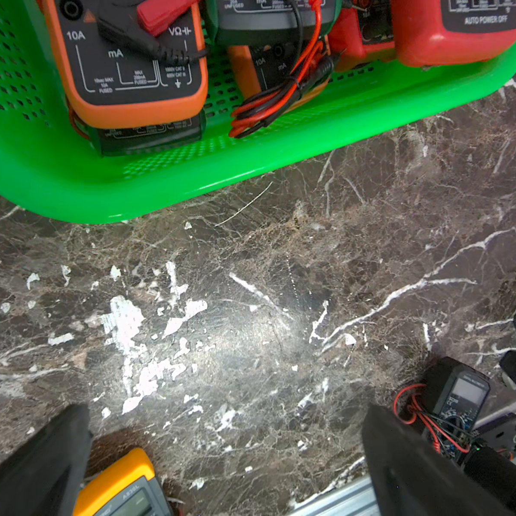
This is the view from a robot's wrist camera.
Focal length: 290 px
**Looking at the image, how far left or right of the fingertips is the red multimeter located at (443, 31), in millimeters? Answer in JSON. Use signs: + is right.**
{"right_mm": 124}

**State the lateral offset of the orange multimeter located at (124, 90) with respect to the gripper tips. In millimeters, please. Answer in JSON. Positive means right.**
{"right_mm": -51}

**In the wrist image, what vertical offset does the yellow multimeter located at (124, 491) have from the end effector's pointing axis, in millimeters? Answer in JSON. Use signs: + is down.**
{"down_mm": 182}

**If I want the jaws centered on the orange multimeter located at (124, 90) vertically in the wrist view, how far up or down do I go, in millimeters? Answer in JSON. Count down as positive.**
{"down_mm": -93}

**How far across, left or right, is the yellow multimeter located at (124, 491) from the jaws, in millimeters? Answer in JSON. Positive means right.**
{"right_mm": -84}

**The yellow multimeter located at (124, 491) — depth, in millimeters? Answer in JSON.**
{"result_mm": 239}

